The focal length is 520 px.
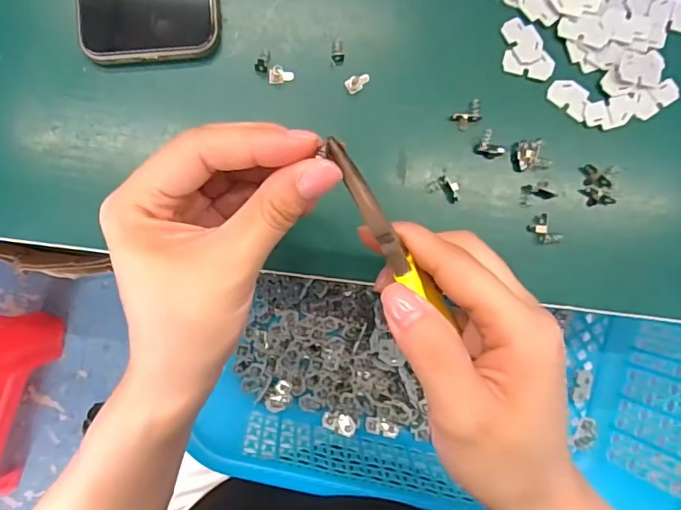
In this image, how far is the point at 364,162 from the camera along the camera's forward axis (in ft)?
0.974

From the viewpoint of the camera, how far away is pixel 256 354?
1.353 feet

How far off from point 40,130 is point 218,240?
16.6 cm

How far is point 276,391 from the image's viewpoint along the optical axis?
1.337ft

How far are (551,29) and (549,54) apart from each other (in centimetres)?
1.5

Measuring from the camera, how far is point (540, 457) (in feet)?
0.695

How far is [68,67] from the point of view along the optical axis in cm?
28.0

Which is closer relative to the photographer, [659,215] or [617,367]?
[659,215]

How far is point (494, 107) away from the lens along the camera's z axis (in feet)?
0.986

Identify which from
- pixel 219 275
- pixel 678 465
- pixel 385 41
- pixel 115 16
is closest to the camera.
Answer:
pixel 219 275

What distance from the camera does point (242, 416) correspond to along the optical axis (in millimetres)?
391

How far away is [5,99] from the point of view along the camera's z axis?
0.275 metres

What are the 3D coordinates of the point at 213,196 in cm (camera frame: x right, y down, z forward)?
(-5.7, -2.6, 22.6)

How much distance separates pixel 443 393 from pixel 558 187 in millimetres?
161

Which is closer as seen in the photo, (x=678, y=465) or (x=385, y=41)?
(x=385, y=41)

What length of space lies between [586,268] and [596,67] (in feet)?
0.361

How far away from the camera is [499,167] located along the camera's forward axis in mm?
301

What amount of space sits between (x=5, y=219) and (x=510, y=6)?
308mm

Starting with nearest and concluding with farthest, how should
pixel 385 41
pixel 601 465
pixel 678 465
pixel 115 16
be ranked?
pixel 115 16
pixel 385 41
pixel 678 465
pixel 601 465

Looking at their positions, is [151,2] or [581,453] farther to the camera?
[581,453]

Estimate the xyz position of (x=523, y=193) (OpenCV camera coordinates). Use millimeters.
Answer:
(98, -34, 303)

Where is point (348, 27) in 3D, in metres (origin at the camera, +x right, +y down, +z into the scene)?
(0.003, -0.128, 0.294)

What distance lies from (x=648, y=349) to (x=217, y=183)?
0.363 m
